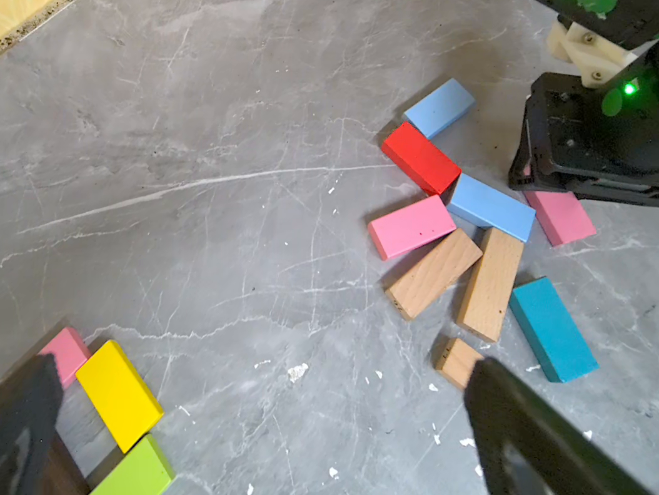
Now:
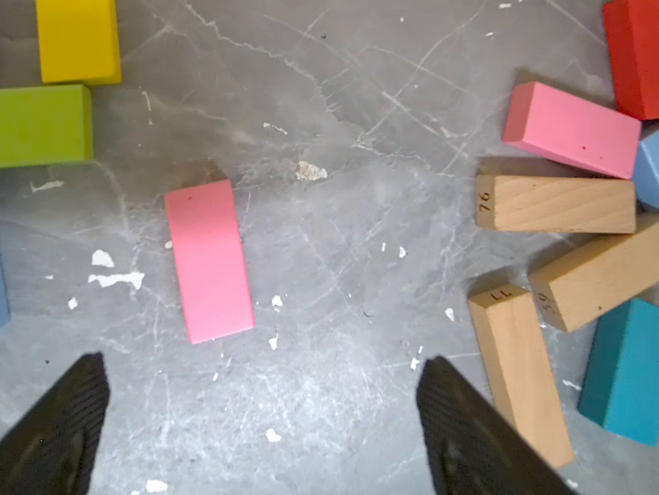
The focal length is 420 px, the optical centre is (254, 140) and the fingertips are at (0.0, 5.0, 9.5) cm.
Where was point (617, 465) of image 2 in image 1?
[602, 395]
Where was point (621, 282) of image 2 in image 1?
[499, 286]
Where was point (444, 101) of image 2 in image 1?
[338, 266]
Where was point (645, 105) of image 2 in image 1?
[434, 186]
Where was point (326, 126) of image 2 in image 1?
[287, 337]
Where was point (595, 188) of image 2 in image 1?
[444, 248]
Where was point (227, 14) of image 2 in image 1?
[197, 321]
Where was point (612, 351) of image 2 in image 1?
[529, 329]
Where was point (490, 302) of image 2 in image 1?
[443, 362]
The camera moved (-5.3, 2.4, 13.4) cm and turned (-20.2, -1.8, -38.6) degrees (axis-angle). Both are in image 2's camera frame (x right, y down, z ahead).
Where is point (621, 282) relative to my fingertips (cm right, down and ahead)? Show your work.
In image 1: (499, 286)
Lens distortion: small
Corrected for the turn = (499, 286) rotated by (20.2, 1.8, 38.6) degrees = (402, 255)
Parallax in x = 402 - 621 = -219 px
Pixels from centre = 402 - 254 = 148 px
Depth = (focal length × move right - pixels from centre × move ahead) / parallax = (420 × (-5.3) - 148 × 13.4) / (-219) = (-2226 - 1983.2) / (-219) = -4209.2 / (-219) = 19.2 cm
Right of the camera ≈ 16.8 cm
Down from the camera ≈ 6.1 cm
Offset = (right, down, depth) - fingertips = (16.8, 6.1, 19.2) - (0.0, 5.0, 9.5) = (16.8, 1.1, 9.7) cm
Would the fingertips close on that exact spot? no
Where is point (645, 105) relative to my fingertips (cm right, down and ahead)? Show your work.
In image 1: (434, 186)
Lens distortion: small
Corrected for the turn = (434, 186) rotated by (20.2, 1.8, 38.6) degrees = (424, 154)
Parallax in x = 424 - 645 = -221 px
Pixels from centre = 424 - 254 = 170 px
Depth = (focal length × move right - pixels from centre × move ahead) / parallax = (420 × (-5.3) - 170 × 13.4) / (-221) = (-2226 - 2278) / (-221) = -4504 / (-221) = 20.4 cm
Right of the camera = (x - centre x) × depth / focal length = (645 - 254) × 20.4 / 420 = 19.0 cm
Down from the camera = (y - centre y) × depth / focal length = (105 - 140) × 20.4 / 420 = -1.7 cm
Offset = (right, down, depth) - fingertips = (19.0, -1.7, 20.4) - (0.0, 5.0, 9.5) = (19.0, -6.7, 10.9) cm
Would the fingertips close on that exact spot? no
